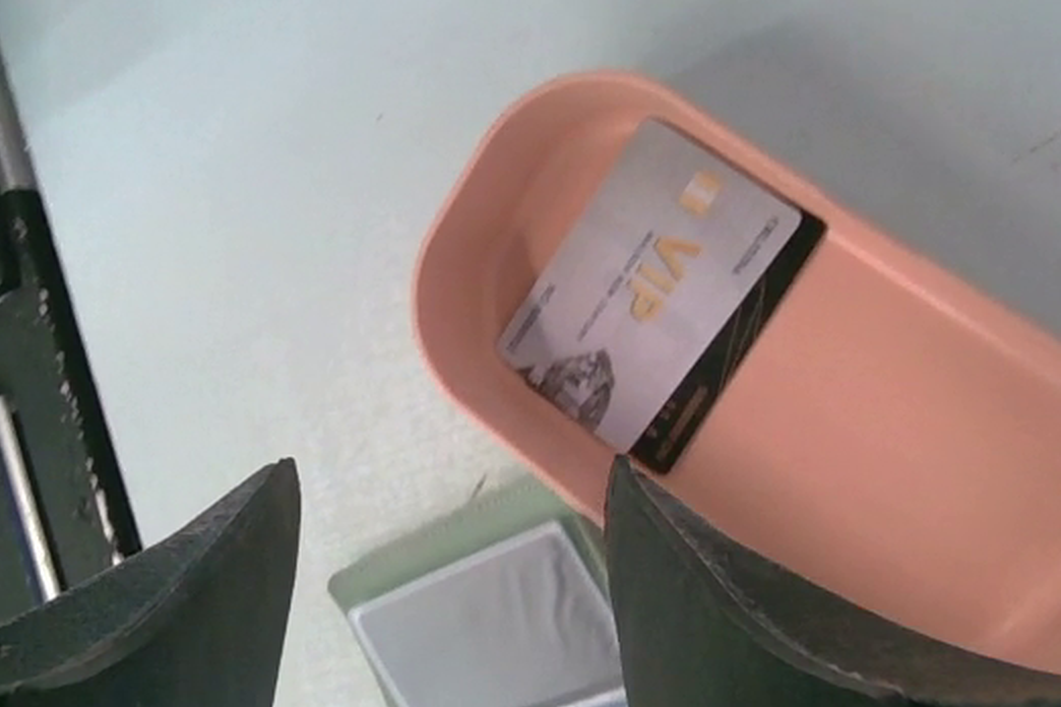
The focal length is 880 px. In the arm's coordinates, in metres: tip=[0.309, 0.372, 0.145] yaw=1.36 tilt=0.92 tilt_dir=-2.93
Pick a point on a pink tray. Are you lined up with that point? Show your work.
Pink tray: pixel (927, 454)
Where the gripper would land, going straight down: (650, 409)
Offset right in the picture ~ 0.073 m
Offset up in the picture ~ -0.009 m
Picture right, in the arm's axes = (cos(yaw), sin(yaw)) = (cos(1.36), sin(1.36)) = (0.209, 0.978)
Picture up, in the arm's axes = (-sin(yaw), cos(yaw)) = (-0.978, 0.209)
Move = offset right * picture right + offset up * picture up = 0.073 * (0.209, 0.978) + (-0.009) * (-0.978, 0.209) = (0.024, 0.070) m
Target = tip + move = (0.309, 0.372) + (0.024, 0.070) = (0.333, 0.442) m
Distance to move = sqrt(0.024**2 + 0.070**2) = 0.074 m
Lined up (within 0.02 m)? 0.074 >= 0.02, so no
